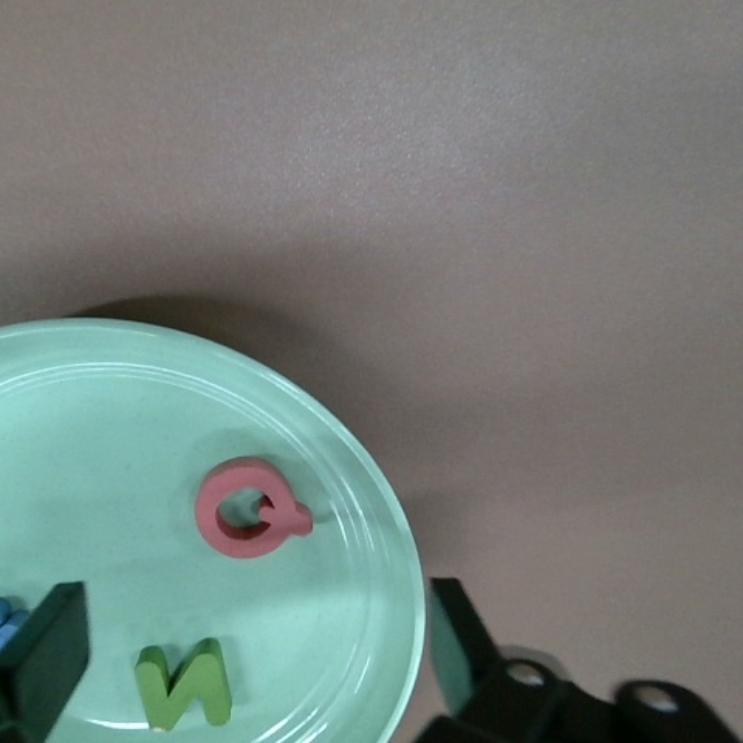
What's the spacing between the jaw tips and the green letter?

approx. 6.8cm

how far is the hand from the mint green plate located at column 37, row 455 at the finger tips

approx. 8.5cm

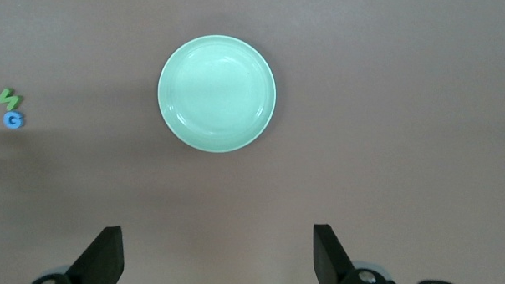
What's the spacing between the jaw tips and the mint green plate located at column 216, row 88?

approx. 41.3cm

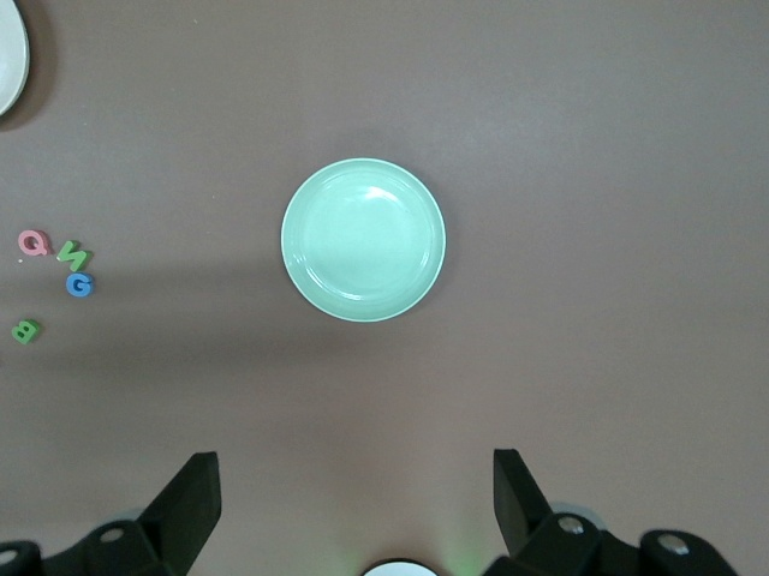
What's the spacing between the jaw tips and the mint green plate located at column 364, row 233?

approx. 43.7cm

